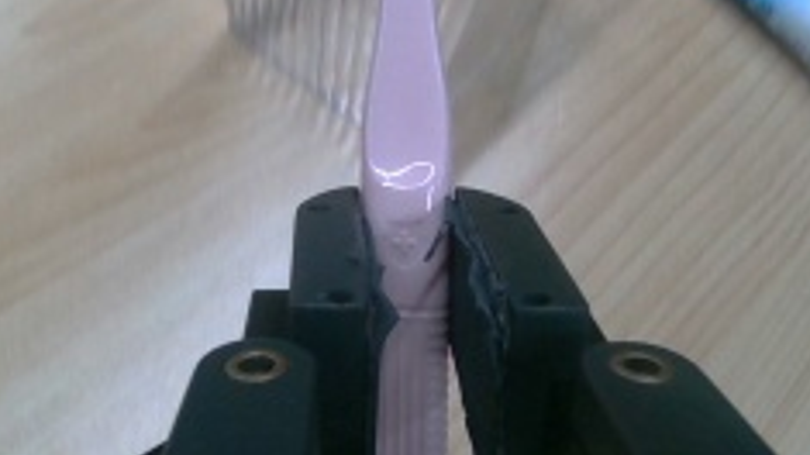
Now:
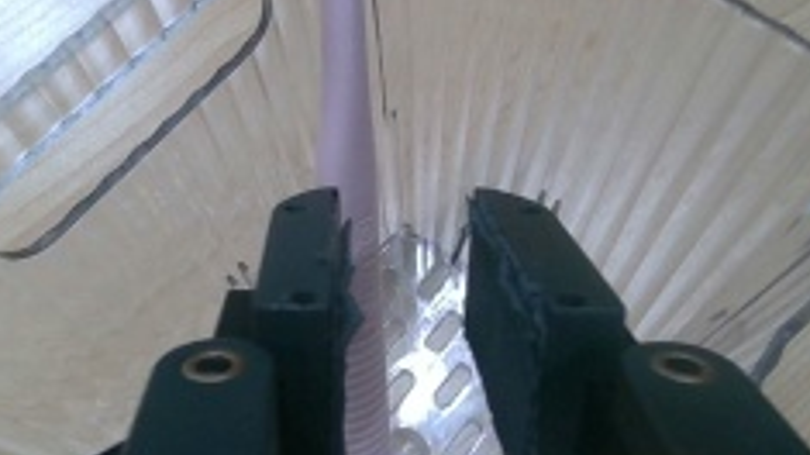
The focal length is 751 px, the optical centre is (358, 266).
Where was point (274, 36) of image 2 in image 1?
out of view
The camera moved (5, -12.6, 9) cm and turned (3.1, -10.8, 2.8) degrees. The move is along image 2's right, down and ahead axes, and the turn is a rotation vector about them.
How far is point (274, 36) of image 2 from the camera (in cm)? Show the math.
Match in image 1: out of view, so can't triangulate
Depth by eye ≈ 11.9 cm
